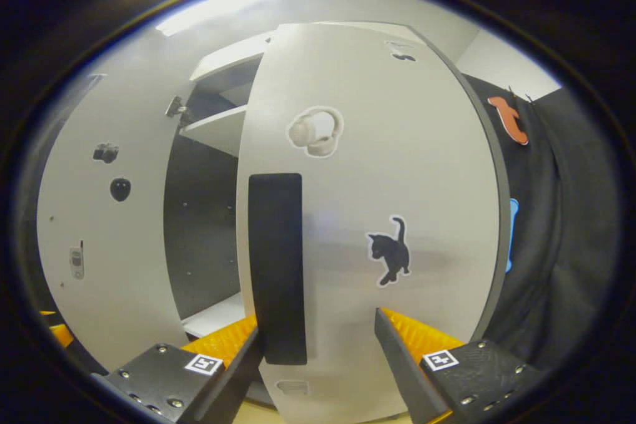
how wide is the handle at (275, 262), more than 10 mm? Yes.
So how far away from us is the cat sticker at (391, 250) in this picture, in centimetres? Maybe 14.6 cm.
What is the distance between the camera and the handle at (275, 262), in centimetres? Estimated at 11.3 cm.
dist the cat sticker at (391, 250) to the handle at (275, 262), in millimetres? Roughly 87 mm in a straight line.
